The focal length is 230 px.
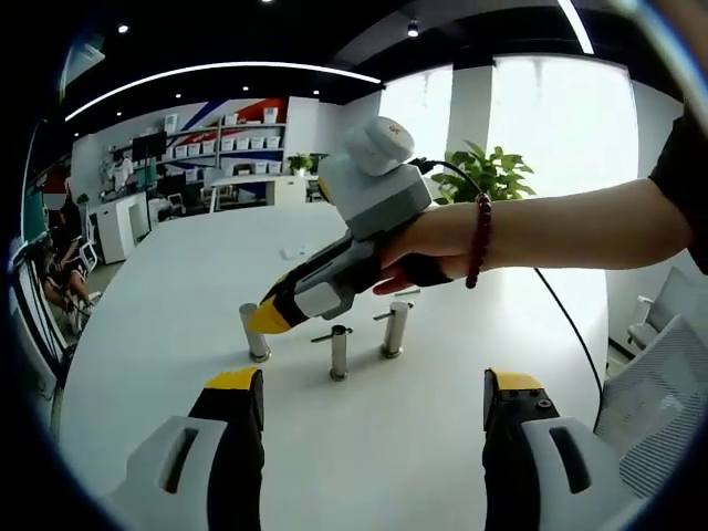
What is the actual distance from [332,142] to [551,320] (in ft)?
19.008

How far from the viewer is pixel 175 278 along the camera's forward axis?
34.1cm

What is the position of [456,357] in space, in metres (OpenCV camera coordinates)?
(0.108, 0.107, 0.258)

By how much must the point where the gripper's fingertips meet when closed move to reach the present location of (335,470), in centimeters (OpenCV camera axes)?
(-2.8, 9.6, 1.4)

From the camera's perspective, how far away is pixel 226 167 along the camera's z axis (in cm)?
382.2

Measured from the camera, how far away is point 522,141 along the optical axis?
1.877 meters

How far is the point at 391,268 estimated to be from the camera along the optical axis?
7.69 inches

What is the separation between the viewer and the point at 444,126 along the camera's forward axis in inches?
110.71

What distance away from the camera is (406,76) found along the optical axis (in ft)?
10.050

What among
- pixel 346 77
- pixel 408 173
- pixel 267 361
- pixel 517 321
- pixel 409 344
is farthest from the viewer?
pixel 346 77

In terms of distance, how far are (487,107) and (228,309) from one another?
3.127m

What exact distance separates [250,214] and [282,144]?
4.522 metres

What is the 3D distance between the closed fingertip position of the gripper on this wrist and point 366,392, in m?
0.110

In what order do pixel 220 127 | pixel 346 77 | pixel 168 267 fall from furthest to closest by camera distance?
pixel 346 77 > pixel 220 127 > pixel 168 267

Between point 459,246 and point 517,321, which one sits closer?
point 459,246

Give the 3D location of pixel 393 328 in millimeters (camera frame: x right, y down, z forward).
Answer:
(27, 61, 239)

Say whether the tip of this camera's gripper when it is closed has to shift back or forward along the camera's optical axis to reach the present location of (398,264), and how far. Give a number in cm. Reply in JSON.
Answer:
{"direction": "forward", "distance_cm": 7.8}

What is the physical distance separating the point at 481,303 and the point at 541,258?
0.874ft

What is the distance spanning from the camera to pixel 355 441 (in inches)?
6.16

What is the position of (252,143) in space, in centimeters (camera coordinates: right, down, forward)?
(-236.7, -260.7, 391.3)

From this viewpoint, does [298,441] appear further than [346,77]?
No

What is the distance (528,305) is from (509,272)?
0.536 ft

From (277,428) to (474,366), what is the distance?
223 millimetres

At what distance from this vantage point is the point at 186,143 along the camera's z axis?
319.0cm

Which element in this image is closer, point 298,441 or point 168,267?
point 298,441

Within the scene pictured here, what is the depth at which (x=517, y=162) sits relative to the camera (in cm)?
66.7

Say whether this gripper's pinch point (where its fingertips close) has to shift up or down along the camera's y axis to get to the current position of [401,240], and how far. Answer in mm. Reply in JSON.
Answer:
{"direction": "up", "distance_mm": 79}
